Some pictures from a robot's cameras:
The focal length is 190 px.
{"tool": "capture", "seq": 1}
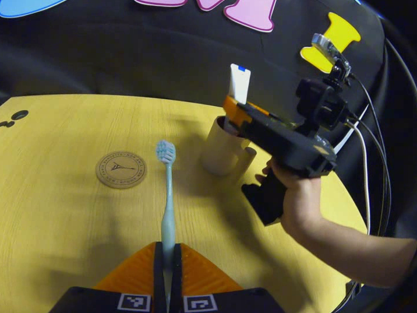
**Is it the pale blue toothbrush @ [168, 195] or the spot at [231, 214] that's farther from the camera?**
spot at [231, 214]

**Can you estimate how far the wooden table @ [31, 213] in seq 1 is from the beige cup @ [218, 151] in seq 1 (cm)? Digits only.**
32.6

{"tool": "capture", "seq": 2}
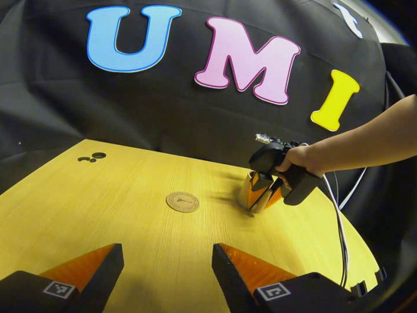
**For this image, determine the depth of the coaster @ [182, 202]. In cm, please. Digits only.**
46.6

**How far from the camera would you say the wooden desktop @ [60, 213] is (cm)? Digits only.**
28.0

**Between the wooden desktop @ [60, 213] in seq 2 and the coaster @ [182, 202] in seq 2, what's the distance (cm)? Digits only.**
30.2

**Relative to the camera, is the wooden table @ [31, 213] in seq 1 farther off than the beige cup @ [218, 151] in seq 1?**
no

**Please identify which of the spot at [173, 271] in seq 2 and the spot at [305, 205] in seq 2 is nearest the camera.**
spot at [173, 271] in seq 2

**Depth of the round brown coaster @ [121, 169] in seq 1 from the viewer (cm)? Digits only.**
28.6

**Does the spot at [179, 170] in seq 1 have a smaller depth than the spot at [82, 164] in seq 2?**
yes

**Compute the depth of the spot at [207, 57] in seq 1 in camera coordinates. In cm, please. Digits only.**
44.3

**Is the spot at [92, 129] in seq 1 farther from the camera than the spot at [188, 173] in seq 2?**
no

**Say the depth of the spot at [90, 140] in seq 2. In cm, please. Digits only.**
65.5

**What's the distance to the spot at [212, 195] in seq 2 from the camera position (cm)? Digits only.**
54.2

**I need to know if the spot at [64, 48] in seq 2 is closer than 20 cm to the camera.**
no

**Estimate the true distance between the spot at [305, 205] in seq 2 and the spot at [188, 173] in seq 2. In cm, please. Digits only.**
45.4

